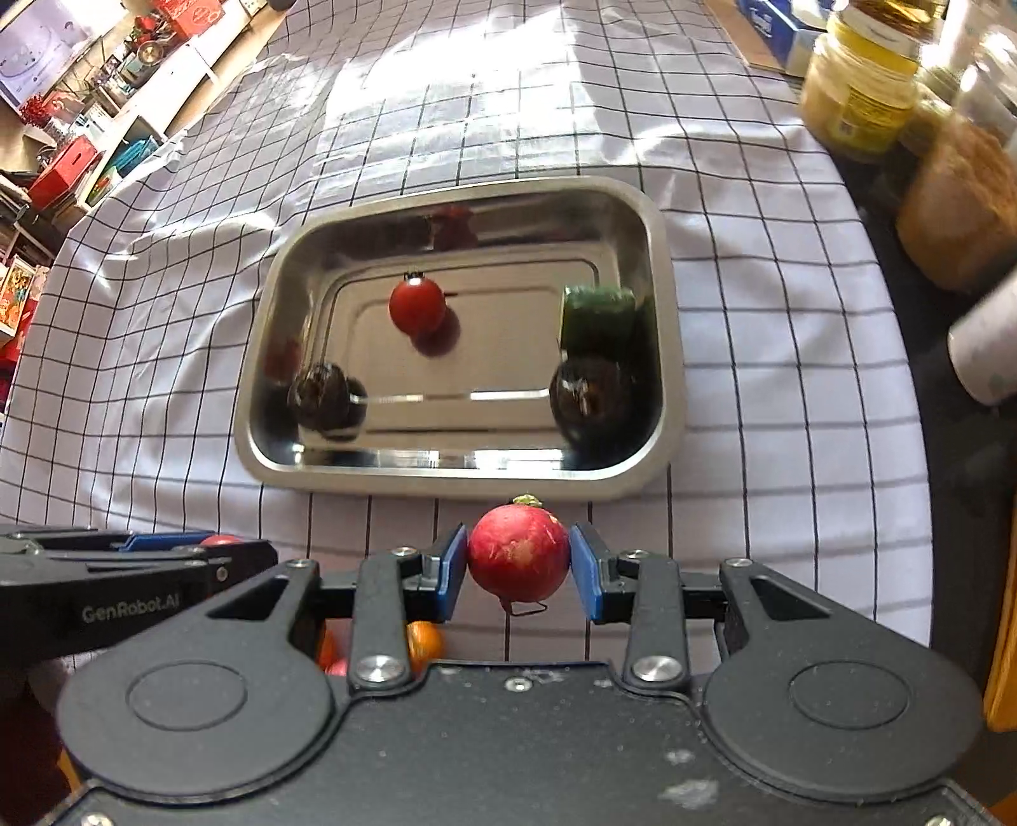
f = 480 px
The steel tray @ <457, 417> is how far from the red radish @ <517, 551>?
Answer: Roughly 0.150 metres.
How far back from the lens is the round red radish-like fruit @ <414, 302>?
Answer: Somewhere near 0.261 metres.
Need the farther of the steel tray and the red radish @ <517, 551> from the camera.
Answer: The steel tray is more distant.
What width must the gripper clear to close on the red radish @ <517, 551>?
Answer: The red radish @ <517, 551>: about 0.029 metres.
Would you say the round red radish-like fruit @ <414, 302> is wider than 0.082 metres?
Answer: No
